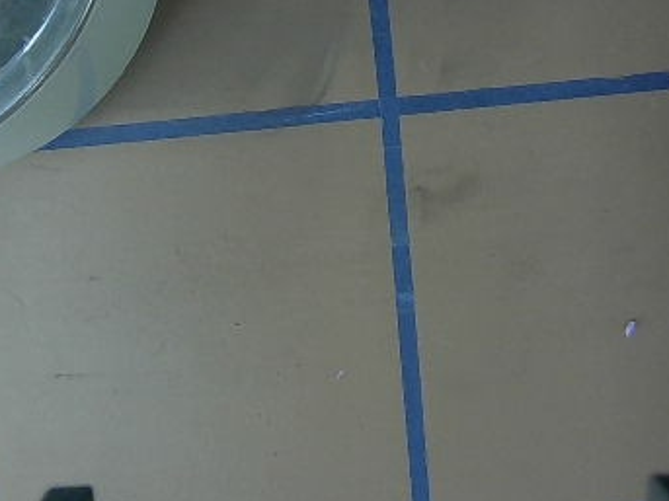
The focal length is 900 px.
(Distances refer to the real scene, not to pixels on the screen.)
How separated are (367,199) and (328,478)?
0.510ft

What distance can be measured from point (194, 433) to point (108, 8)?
0.246 m

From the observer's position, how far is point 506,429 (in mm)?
510

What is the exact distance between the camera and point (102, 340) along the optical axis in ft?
1.610

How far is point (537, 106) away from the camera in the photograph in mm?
481

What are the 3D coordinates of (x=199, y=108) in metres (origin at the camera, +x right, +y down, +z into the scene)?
(-0.071, -0.075, 0.472)

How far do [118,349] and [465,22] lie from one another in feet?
0.841

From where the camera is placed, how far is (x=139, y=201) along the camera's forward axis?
479mm

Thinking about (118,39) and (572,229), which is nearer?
(118,39)

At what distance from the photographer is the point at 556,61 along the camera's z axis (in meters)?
0.478

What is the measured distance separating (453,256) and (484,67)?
0.103 meters

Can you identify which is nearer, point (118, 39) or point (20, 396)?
point (118, 39)

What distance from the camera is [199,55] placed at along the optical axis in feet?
1.533

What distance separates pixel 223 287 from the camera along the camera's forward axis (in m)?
0.489

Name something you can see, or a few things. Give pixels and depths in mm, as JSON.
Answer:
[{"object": "pot", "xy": [112, 30], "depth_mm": 375}]

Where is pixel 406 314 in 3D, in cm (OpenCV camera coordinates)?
(3.9, 3.5, 49.7)

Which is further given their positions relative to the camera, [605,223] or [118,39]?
[605,223]

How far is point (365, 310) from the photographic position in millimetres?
495
